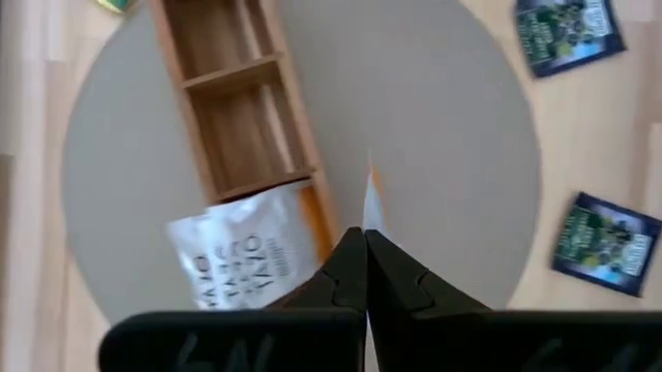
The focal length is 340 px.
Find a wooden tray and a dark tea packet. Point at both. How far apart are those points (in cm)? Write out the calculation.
Wooden tray: at (221, 39), depth ~ 25.7 cm
Dark tea packet: at (607, 239), depth ~ 26.2 cm
Gap across the image ~ 34.1 cm
Depth gap = 26.2 - 25.7 = 0.5 cm
Straight-line distance = sqrt(gap across the image**2 + depth gap**2) = sqrt(34.1**2 + 0.5**2) = 34.1 cm
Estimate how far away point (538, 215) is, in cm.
26.6
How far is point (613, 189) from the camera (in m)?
0.27
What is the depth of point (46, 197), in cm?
26.5
